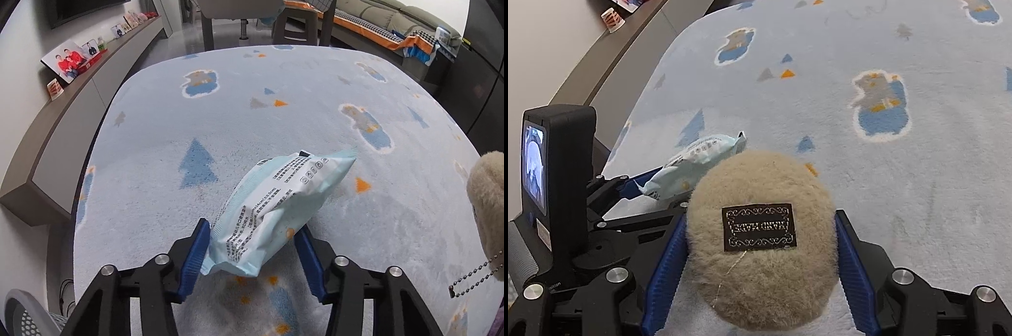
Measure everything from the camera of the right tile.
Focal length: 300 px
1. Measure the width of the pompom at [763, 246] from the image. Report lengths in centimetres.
5.5
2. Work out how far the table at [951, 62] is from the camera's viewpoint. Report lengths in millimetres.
249
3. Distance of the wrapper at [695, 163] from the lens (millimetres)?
234
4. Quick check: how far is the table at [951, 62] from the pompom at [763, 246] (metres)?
0.275
